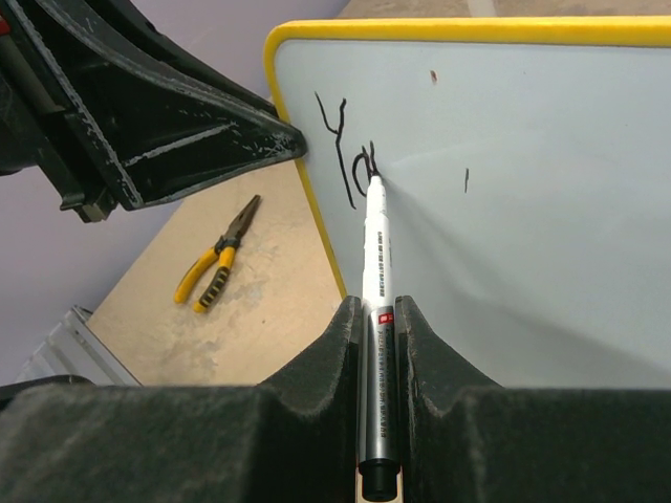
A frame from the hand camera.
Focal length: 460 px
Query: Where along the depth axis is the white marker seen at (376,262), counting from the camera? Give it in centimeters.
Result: 15.4 cm
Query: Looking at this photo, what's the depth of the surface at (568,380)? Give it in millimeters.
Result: 195 mm
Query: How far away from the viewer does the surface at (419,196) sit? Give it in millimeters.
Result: 191 mm
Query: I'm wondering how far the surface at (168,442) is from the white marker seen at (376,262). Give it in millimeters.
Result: 123 mm
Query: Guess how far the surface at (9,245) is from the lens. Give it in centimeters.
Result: 57.9 cm
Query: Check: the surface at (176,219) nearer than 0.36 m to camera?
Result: No
